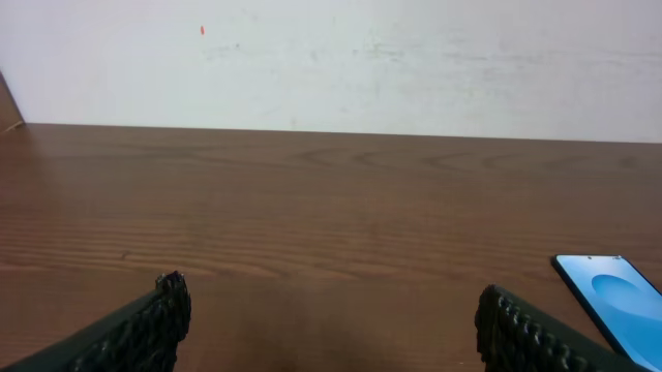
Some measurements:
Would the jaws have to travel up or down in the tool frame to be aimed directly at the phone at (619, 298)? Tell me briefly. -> The gripper should go down.
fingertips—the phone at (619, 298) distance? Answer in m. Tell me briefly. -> 0.332 m in a straight line.
